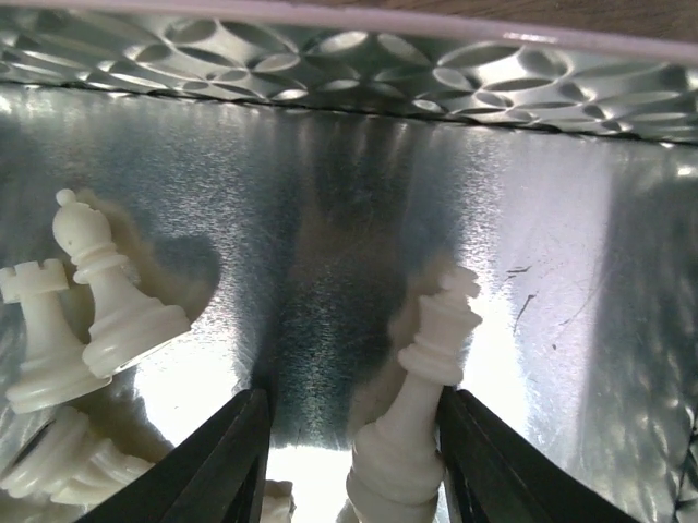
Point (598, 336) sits 0.097 metres from the camera.
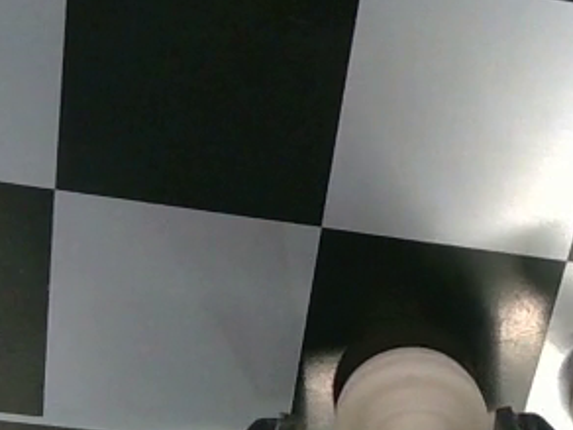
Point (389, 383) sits 0.093 metres from the camera.
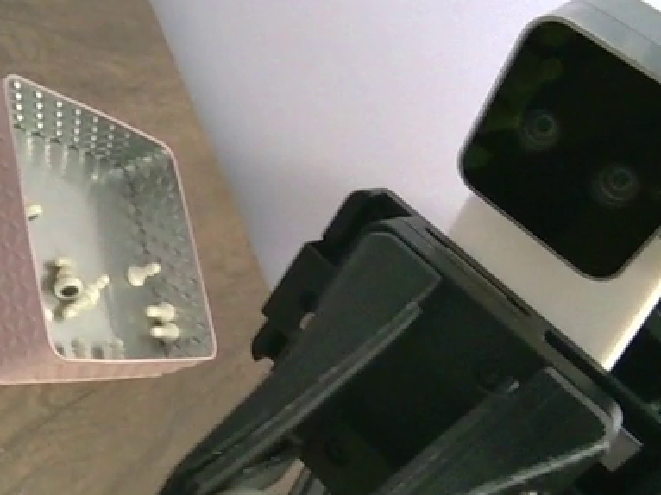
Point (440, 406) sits 0.163 metres from the camera.
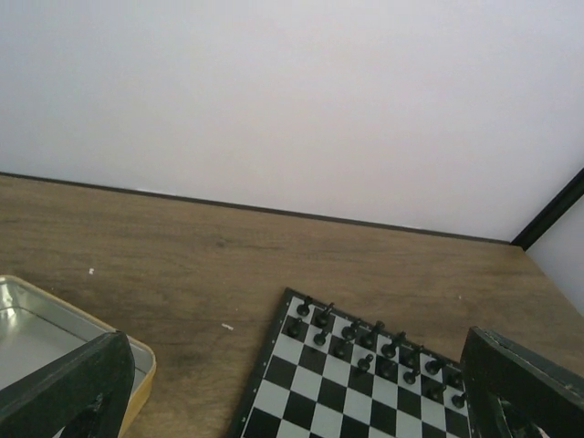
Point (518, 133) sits 0.683 metres from the camera.
